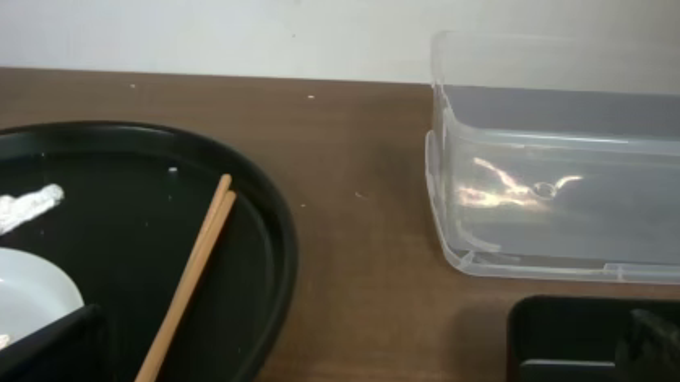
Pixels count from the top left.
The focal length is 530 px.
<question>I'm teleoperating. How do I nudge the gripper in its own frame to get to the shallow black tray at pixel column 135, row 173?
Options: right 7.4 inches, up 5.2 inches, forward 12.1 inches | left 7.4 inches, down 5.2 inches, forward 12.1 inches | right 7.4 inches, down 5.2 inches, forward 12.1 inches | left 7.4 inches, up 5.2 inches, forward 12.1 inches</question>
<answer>left 7.4 inches, down 5.2 inches, forward 12.1 inches</answer>
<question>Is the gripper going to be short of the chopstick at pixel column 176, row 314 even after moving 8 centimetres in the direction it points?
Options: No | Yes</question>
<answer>Yes</answer>
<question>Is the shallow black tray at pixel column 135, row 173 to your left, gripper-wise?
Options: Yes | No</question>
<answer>Yes</answer>
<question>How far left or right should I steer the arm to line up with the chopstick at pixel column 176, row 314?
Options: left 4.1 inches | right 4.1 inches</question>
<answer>left 4.1 inches</answer>
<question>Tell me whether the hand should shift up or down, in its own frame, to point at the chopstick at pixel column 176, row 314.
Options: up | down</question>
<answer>down</answer>
